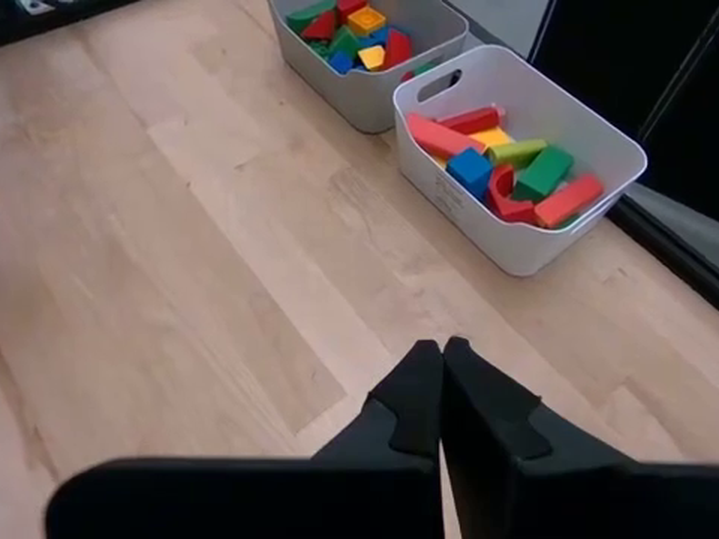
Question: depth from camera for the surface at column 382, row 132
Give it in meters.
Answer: Somewhere near 0.513 m.

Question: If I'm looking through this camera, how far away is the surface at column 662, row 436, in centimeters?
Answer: Maybe 34.8 cm.

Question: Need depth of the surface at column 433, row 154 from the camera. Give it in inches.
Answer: Its depth is about 17.4 in.

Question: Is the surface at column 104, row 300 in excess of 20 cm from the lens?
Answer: yes

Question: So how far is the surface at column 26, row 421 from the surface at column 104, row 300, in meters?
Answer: Somewhere around 0.102 m.

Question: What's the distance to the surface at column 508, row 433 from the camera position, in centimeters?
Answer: About 6.3 cm.

